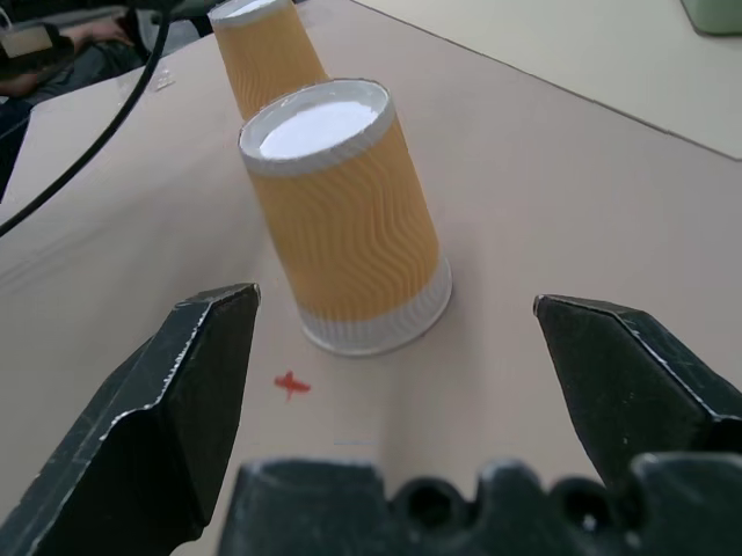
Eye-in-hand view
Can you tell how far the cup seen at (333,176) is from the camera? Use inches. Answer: Estimated at 5.7 in.
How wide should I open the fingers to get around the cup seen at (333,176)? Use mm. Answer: I'd say 59 mm.
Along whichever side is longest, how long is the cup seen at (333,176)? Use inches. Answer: It's 4.2 in long.
